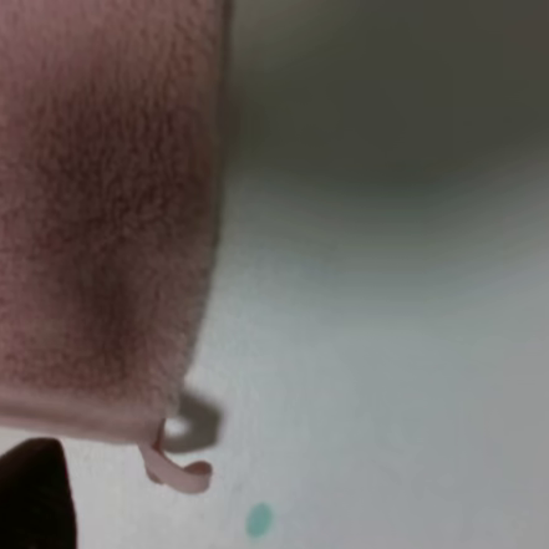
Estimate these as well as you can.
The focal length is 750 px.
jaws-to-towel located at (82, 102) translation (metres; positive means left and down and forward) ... 0.06, -0.05, 0.05
